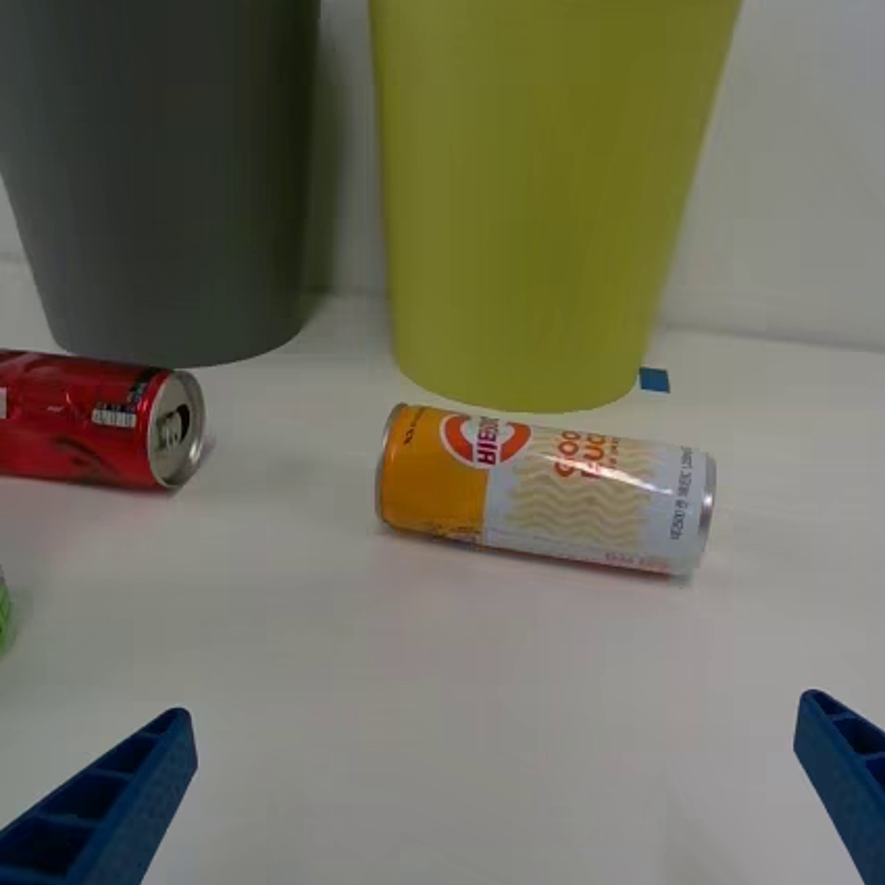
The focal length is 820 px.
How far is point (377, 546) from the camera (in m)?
0.35
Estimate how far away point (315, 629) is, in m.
0.30
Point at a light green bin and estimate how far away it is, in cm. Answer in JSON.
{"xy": [540, 144], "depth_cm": 38.7}
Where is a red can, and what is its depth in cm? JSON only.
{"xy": [53, 417], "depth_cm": 34.3}
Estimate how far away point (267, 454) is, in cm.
40.6
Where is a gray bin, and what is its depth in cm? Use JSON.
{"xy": [155, 113], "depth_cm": 40.3}
